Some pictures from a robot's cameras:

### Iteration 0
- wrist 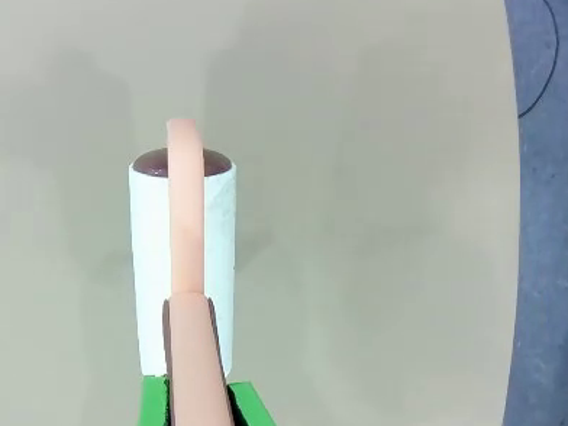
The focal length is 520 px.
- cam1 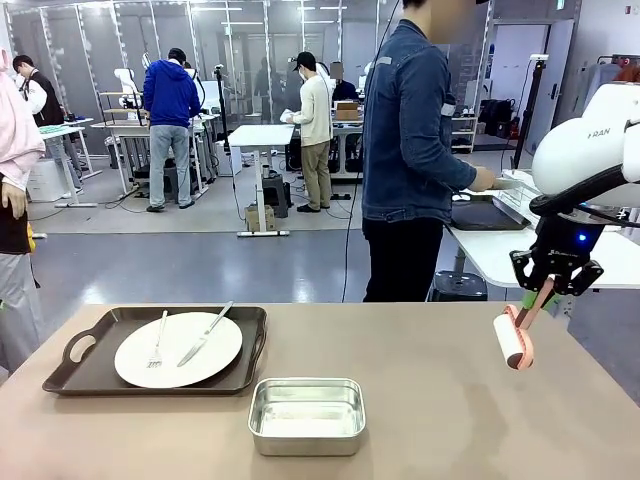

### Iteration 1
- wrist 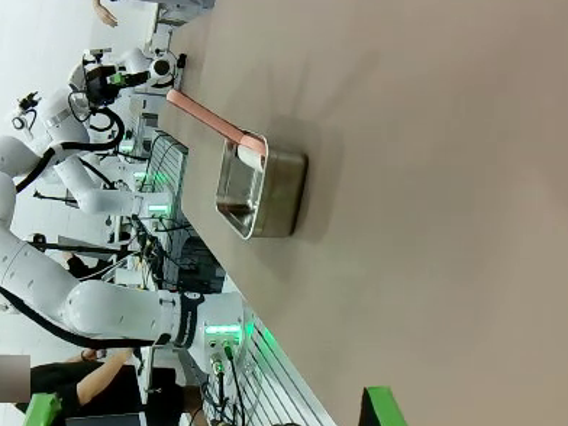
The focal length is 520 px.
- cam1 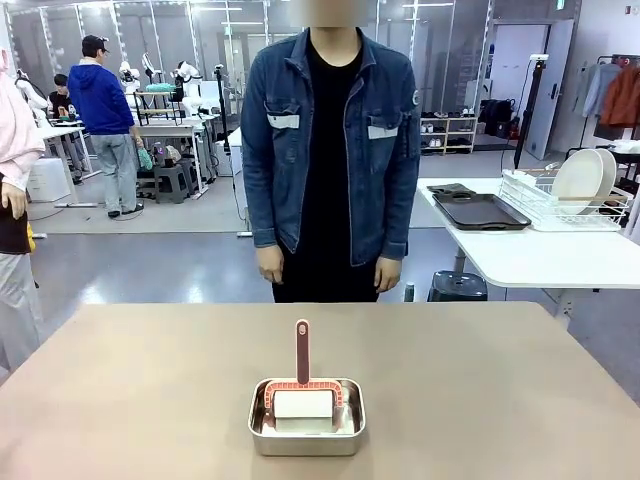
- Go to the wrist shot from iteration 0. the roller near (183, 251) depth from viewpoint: 175 mm.
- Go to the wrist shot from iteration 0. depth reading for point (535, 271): 1115 mm.
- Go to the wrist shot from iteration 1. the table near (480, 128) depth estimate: 369 mm.
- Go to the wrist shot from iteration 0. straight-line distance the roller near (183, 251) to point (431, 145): 213 mm.
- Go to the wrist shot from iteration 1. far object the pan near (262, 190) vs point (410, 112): The pan near (262, 190).
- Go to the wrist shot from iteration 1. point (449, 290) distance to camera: 378 mm.
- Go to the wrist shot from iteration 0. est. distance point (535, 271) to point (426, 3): 968 mm.
